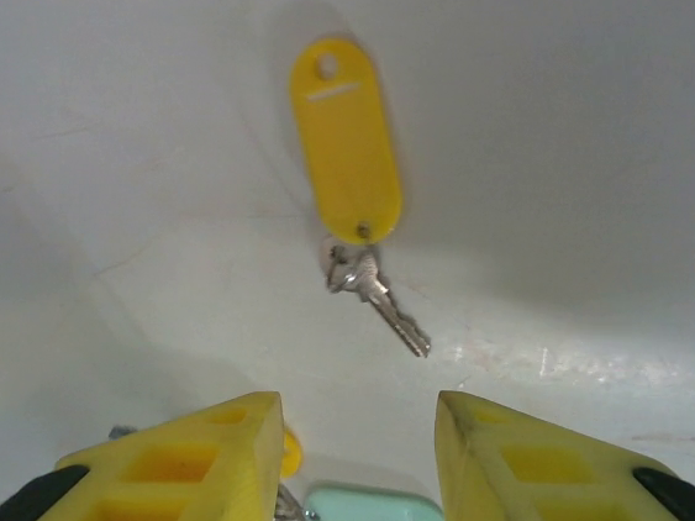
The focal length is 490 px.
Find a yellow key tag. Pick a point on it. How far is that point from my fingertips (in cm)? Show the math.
Where the fingertips would meet: pixel (360, 416), depth ≈ 9.4 cm
Yellow key tag: pixel (335, 89), depth ≈ 11.3 cm
Ahead = object depth - fingertip depth = 11.3 - 9.4 = 1.9 cm
Right of the fingertips ≈ -0.6 cm
Down from the fingertips ≈ -6.9 cm
Total distance = √(ahead² + right² + down²) = √(1.9² + (-0.6)² + (-6.9)²) = 7.2 cm
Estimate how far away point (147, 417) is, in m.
0.180
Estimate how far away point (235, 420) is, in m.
0.079
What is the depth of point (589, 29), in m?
0.093
